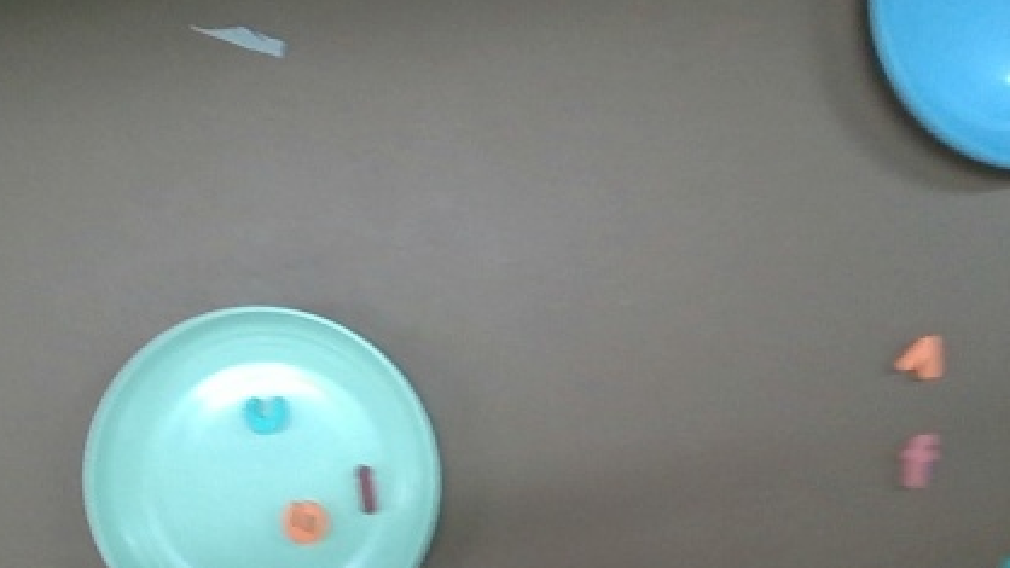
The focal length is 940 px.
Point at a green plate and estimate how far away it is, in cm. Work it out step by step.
Position in the image: (187, 532)
Edges: (83, 482), (440, 482)
Size in pixels = 440 - 83 = 357 px
Real size: about 20.2 cm
Distance from the camera = focal length * real size / size in pixels = 940 * 20.2 / 357 = 53.2 cm
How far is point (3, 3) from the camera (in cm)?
53.3
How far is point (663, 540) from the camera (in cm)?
55.9
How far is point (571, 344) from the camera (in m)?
0.552
